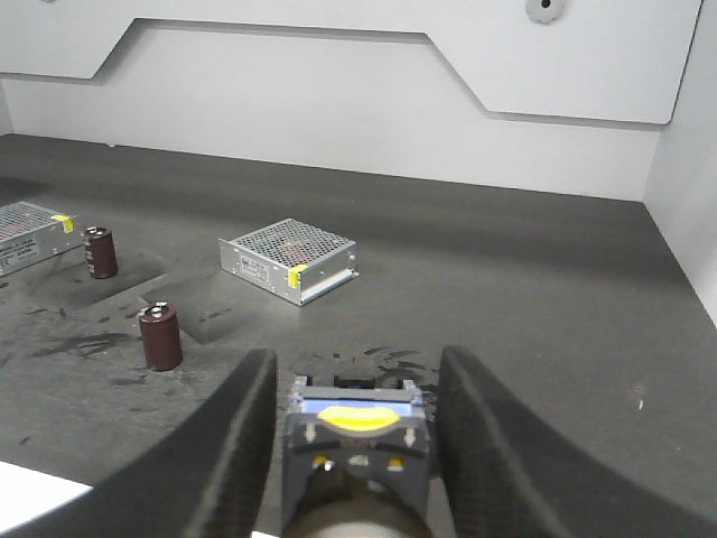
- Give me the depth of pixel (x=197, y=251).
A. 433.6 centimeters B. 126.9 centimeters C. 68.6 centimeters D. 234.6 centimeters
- C.
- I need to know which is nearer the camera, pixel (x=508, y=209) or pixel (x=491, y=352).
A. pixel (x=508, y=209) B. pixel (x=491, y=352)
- B.
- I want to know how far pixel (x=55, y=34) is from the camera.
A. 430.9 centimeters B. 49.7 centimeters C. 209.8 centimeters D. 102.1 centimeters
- D.
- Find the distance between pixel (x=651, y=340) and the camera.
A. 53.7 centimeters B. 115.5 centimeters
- A.
